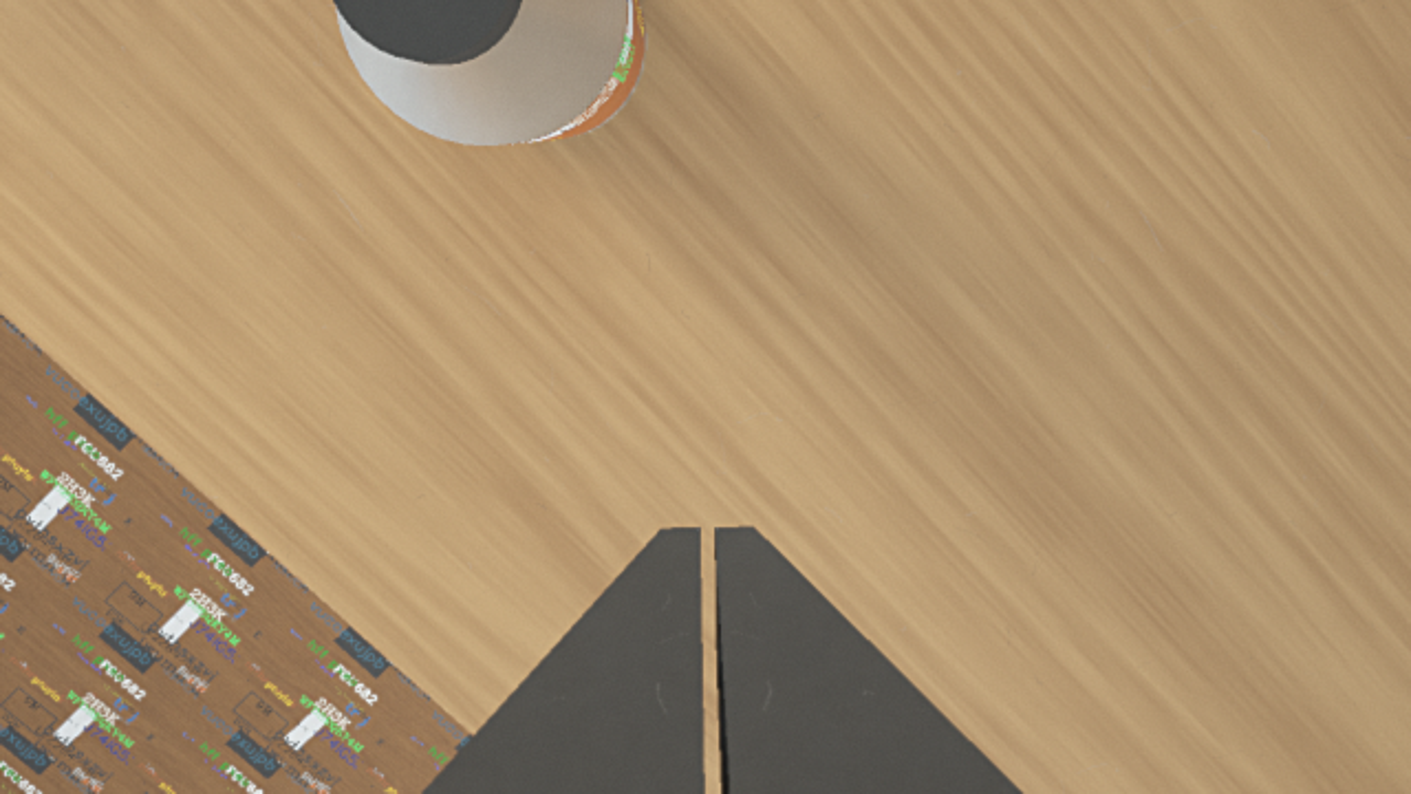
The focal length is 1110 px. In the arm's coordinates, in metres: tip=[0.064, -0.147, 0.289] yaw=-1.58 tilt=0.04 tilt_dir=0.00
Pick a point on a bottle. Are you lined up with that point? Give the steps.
Bottle: pixel (508, 76)
Where the gripper would land: (699, 285)
Offset right in the image ≈ -0.036 m
Offset up in the image ≈ 0.060 m
Image right, in the arm's axes = (cos(yaw), sin(yaw)) = (cos(-1.58), sin(-1.58)) = (-0.009, -1.000)
Image up, in the arm's axes = (-sin(yaw), cos(yaw)) = (1.000, -0.009)
Move = offset right × image right + offset up × image up = -0.036 × (-0.009, -1.000) + 0.060 × (1.000, -0.009) = (0.060, 0.035) m
Target = tip + move = (0.064, -0.147) + (0.060, 0.035) = (0.124, -0.112) m
Distance to move = √(0.060² + 0.035²) = 0.069 m
Lined up (within 0.02 m)? 0.069 ≥ 0.02, so no
